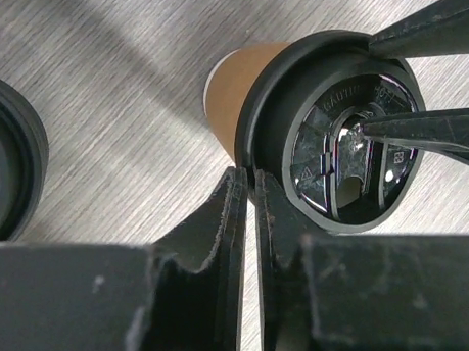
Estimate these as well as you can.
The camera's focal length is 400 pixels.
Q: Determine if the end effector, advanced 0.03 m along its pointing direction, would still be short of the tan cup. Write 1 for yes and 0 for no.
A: 1
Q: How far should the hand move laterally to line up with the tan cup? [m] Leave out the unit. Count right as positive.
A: -0.009
